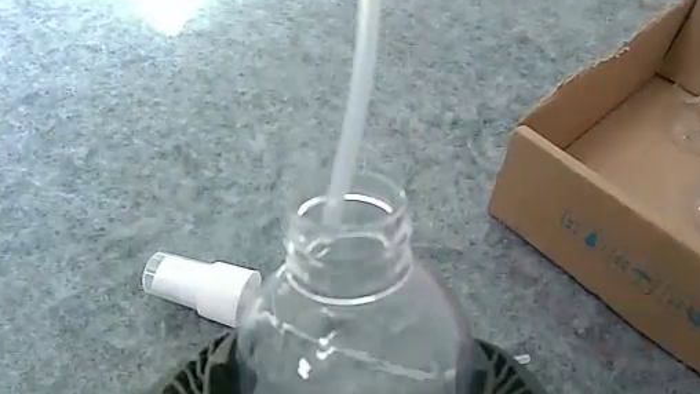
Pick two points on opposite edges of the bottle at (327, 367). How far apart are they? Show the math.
Real size ≈ 4.3 cm
Endpoints: (240, 367), (469, 367)
Size in the image = 469 − 240 = 229 px
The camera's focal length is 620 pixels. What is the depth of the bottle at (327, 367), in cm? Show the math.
Distance from the camera = focal length × real size / size in the image = 620 × 4.3 / 229 = 11.6 cm
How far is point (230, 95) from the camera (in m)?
0.317
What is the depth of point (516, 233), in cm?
27.4
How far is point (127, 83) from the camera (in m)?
0.318
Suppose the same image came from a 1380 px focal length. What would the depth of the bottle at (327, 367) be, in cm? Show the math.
Distance from the camera = focal length × real size / size in the image = 1380 × 4.3 / 229 = 25.9 cm
